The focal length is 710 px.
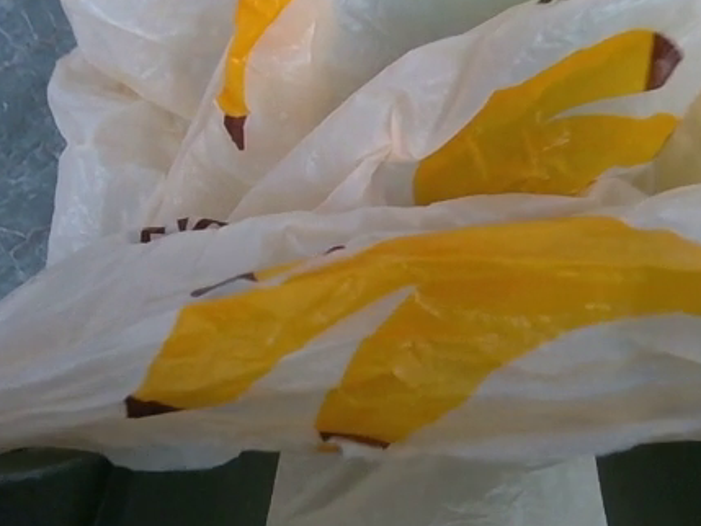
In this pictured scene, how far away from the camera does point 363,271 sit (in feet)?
0.266

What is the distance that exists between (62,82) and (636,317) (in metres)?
0.152

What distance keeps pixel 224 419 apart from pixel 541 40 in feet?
0.260

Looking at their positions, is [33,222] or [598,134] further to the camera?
[33,222]

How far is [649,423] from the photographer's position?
0.238 feet

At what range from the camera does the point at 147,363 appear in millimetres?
78

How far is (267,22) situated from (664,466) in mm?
113

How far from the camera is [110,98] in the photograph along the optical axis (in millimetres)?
173

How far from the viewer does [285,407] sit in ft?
0.250

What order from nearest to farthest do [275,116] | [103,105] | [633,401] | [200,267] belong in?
[633,401] < [200,267] < [275,116] < [103,105]

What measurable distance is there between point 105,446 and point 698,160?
0.377 feet

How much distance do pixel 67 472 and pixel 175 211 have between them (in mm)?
92

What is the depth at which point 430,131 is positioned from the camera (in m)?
0.122

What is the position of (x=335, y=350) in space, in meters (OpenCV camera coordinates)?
(-0.001, 0.009, 0.077)

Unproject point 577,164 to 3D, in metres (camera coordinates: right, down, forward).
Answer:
(0.039, -0.017, 0.117)

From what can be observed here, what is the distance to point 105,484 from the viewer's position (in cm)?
7.1

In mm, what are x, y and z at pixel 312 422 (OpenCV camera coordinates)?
(-4, 16, 76)

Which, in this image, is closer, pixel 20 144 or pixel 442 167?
pixel 442 167

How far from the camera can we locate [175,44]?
0.544 feet

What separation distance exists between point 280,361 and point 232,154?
0.081 meters

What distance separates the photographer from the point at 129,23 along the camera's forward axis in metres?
0.166

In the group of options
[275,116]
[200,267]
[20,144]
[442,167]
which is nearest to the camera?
[200,267]

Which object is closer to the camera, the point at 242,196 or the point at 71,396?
the point at 71,396
